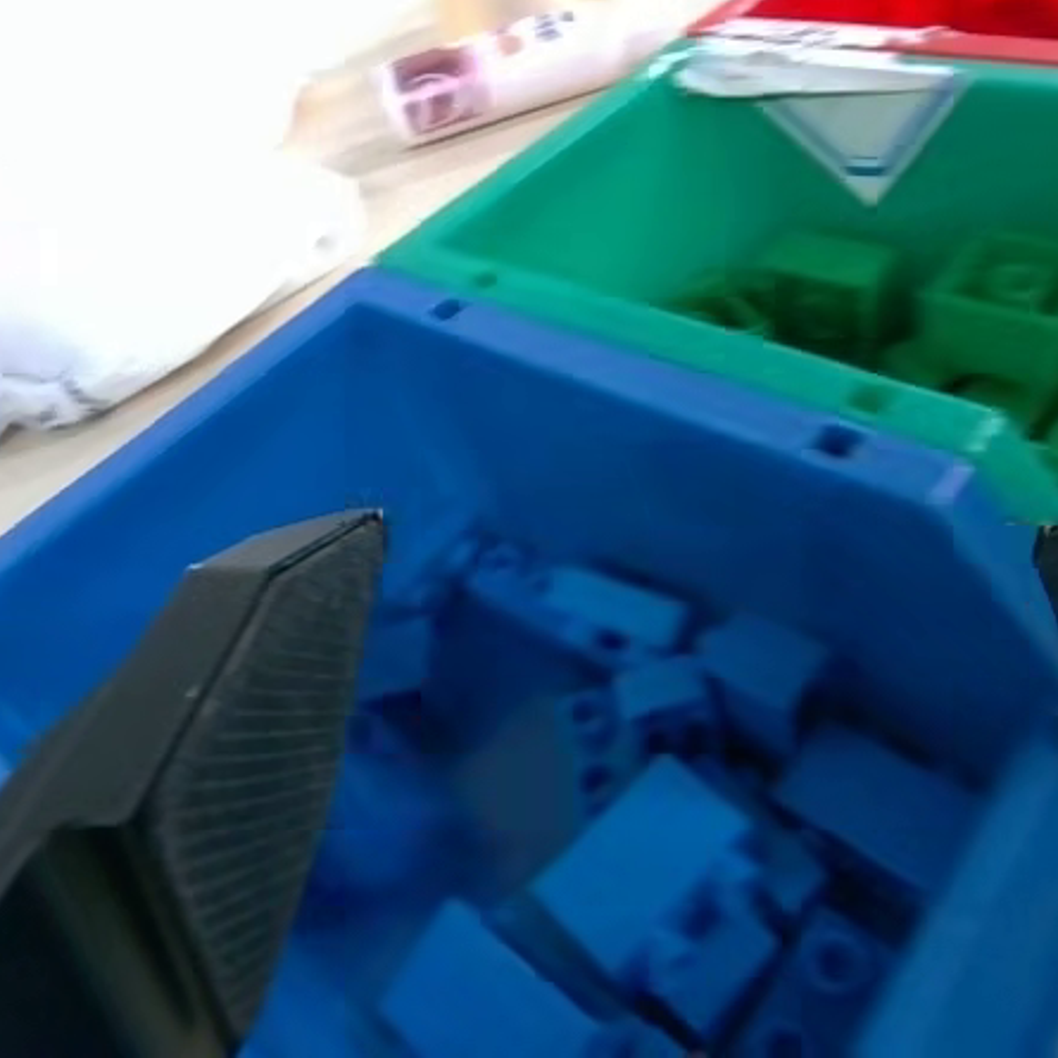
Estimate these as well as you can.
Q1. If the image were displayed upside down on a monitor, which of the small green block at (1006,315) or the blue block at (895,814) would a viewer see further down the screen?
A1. The small green block

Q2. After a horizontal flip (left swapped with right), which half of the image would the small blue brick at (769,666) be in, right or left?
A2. Left

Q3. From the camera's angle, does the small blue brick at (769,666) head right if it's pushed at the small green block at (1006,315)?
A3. Yes

